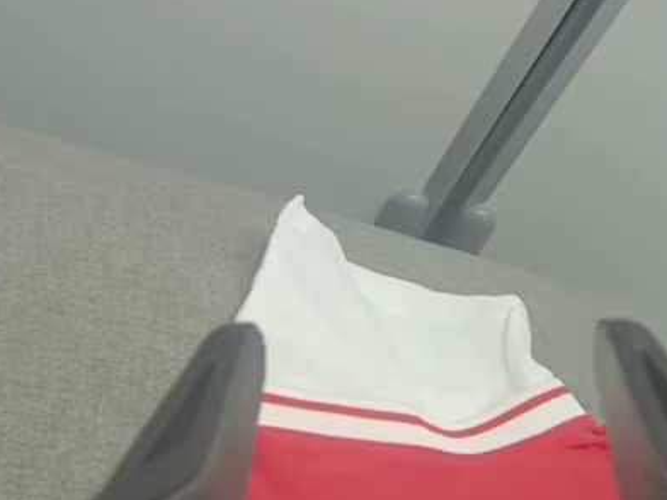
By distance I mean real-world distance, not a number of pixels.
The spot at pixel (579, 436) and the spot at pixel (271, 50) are 396 mm apart.
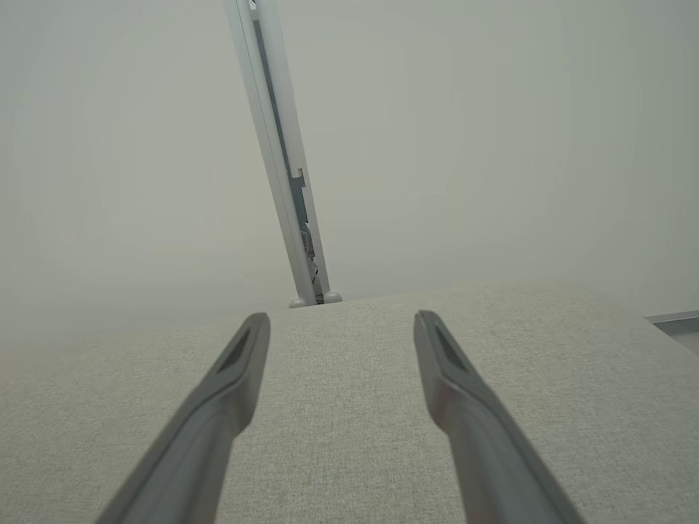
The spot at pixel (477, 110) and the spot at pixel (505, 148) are 82 mm apart.
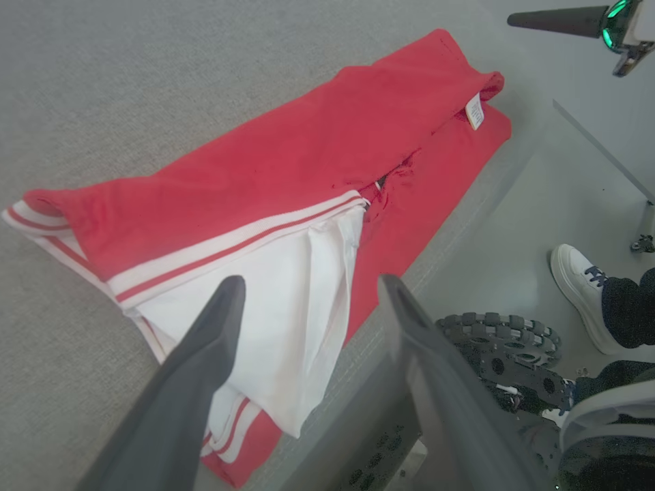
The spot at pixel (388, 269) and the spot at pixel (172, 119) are 179 mm apart.
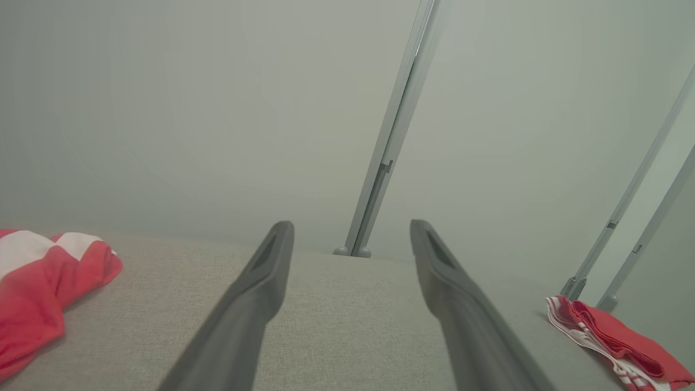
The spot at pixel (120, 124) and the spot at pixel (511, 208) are 1019 mm apart.
